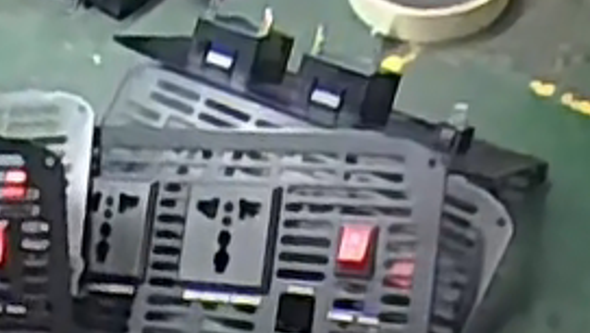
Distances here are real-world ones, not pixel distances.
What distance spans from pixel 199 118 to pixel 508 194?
141 mm

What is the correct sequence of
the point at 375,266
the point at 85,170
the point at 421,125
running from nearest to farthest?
1. the point at 375,266
2. the point at 85,170
3. the point at 421,125

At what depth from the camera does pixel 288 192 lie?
0.49 m

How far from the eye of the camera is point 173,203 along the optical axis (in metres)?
0.52

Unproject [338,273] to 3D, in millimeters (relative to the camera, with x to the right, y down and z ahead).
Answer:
(16, 40, 475)

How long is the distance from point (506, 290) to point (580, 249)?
41 mm

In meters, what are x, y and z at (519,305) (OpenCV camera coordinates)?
(0.092, 0.058, 0.536)

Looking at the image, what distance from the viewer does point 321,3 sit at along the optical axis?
700 millimetres

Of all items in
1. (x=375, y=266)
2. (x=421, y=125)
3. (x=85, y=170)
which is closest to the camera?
(x=375, y=266)

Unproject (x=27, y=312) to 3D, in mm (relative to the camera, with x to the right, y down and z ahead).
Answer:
(-106, 58, 498)

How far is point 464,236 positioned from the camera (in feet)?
1.67

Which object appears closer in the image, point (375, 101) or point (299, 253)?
point (299, 253)

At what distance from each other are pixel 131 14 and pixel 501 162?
0.702 ft

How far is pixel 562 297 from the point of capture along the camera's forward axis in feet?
1.76

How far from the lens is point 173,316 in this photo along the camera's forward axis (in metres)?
0.50

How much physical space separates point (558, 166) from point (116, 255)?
0.682 ft

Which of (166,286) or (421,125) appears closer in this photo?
(166,286)

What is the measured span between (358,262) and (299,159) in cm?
4.7

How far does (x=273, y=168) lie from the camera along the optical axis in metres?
0.49

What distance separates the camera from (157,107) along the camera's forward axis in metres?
0.57

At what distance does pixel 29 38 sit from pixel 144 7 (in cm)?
6.2

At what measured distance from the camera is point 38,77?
654 mm
